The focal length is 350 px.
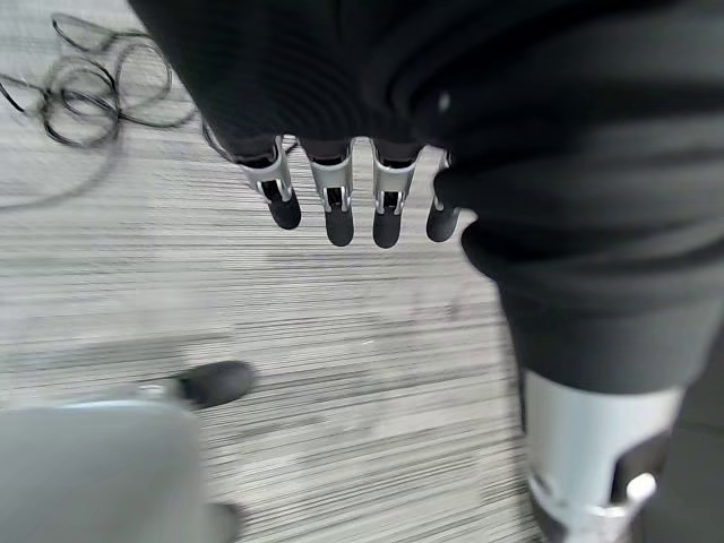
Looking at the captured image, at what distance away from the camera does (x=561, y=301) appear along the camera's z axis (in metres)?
0.062

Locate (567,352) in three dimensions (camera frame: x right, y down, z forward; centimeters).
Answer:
(4.0, 1.2, 7.0)

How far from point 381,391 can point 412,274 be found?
0.243 metres

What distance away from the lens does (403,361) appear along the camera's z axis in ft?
2.302

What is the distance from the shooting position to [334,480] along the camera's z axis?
64.0cm

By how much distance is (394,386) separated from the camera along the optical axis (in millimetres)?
691

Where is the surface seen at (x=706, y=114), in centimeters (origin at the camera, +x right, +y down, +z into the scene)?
(4.3, -2.3, 4.3)

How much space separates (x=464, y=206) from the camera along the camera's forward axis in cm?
6.7

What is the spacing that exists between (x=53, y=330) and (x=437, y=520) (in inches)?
29.57

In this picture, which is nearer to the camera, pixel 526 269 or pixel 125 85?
pixel 526 269

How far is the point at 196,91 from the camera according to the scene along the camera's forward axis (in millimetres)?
70

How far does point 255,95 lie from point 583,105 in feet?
0.187

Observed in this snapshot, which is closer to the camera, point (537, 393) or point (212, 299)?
point (537, 393)

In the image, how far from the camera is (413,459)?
2.300ft

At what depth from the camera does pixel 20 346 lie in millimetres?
498

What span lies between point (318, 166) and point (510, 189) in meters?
0.099

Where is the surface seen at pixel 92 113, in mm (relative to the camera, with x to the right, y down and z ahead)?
(-435, -286, 553)

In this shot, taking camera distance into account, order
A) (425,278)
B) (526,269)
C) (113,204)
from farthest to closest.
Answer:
1. (425,278)
2. (113,204)
3. (526,269)

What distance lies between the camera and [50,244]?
521mm

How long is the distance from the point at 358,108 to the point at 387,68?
1.4 cm

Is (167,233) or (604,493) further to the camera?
(167,233)

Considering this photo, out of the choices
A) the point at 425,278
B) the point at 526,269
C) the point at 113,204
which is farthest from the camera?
the point at 425,278
